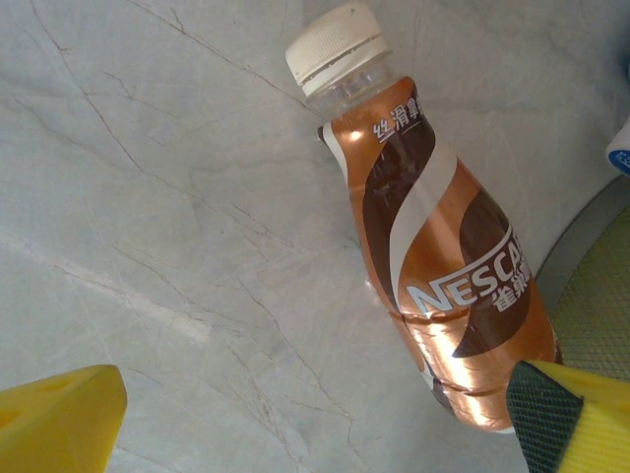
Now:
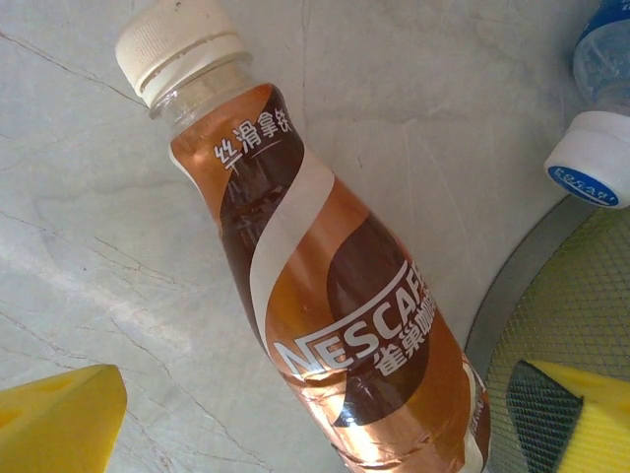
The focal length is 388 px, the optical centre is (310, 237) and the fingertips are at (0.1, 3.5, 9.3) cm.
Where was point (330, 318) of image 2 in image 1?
[461, 264]
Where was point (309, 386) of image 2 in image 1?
[434, 323]
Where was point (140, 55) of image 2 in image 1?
[319, 50]
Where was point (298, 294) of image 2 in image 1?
[435, 244]
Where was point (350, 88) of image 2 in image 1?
[447, 82]
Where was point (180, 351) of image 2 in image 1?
[290, 308]
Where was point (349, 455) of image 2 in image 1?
[454, 386]
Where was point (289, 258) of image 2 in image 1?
[430, 214]
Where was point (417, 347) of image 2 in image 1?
[523, 290]
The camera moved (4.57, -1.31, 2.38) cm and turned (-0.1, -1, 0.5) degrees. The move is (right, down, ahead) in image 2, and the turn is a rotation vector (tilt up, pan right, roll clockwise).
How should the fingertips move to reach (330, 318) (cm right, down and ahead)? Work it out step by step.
Match in image 1: (461, 264)
Lens distortion: small
Corrected for the turn = (461, 264) rotated by (0.1, 1, -0.5) degrees = (469, 262)
Shift in x = 469 − 330 = 139 px
Pixels from centre = 469 − 310 = 159 px
Depth = (focal length × move right − pixels from centre × move ahead) ÷ shift = (388 × 4.57 − 159 × 2.38) ÷ 139 = (1773.16 − 378.42) ÷ 139 = 1394.74 ÷ 139 = 10.0 cm
Right of the camera = (x − centre x) × depth ÷ focal length = (330 − 310) × 10.0 ÷ 388 = 0.5 cm
Down from the camera = (y − centre y) × depth ÷ focal length = (318 − 237) × 10.0 ÷ 388 = 2.1 cm
Offset = (right, down, depth) − fingertips = (0.5, 2.1, 10.0) − (0.1, 3.5, 9.3) = (0.4, -1.4, 0.7) cm
Between the fingers? maybe
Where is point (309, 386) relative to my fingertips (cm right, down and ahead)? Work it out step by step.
Match in image 1: (434, 323)
Lens distortion: small
Corrected for the turn = (434, 323) rotated by (0.1, 1, -0.5) degrees = (442, 322)
Shift in x = 442 − 309 = 133 px
Pixels from centre = 442 − 310 = 132 px
Depth = (focal length × move right − pixels from centre × move ahead) ÷ shift = (388 × 4.57 − 132 × 2.38) ÷ 133 = (1773.16 − 314.16) ÷ 133 = 1459 ÷ 133 = 11.0 cm
Right of the camera = (x − centre x) × depth ÷ focal length = (309 − 310) × 11.0 ÷ 388 = 0.0 cm
Down from the camera = (y − centre y) × depth ÷ focal length = (386 − 237) × 11.0 ÷ 388 = 4.2 cm
Offset = (right, down, depth) − fingertips = (0.0, 4.2, 11.0) − (0.1, 3.5, 9.3) = (-0.1, 0.7, 1.7) cm
Between the fingers? maybe
